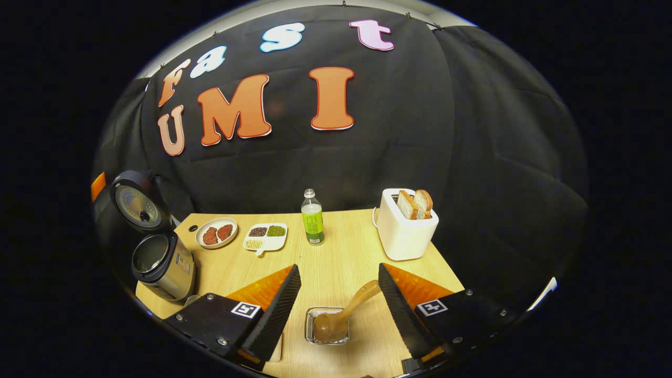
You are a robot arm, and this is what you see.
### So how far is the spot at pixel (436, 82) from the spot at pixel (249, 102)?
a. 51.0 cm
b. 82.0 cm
b

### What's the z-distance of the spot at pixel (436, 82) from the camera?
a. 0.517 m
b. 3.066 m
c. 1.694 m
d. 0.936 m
a

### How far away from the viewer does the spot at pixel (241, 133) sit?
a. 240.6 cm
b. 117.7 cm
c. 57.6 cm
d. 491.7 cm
c

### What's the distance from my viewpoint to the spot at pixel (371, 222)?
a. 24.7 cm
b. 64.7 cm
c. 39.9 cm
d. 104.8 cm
b

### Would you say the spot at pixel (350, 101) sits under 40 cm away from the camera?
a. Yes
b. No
b

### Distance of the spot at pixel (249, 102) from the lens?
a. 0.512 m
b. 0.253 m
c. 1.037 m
a

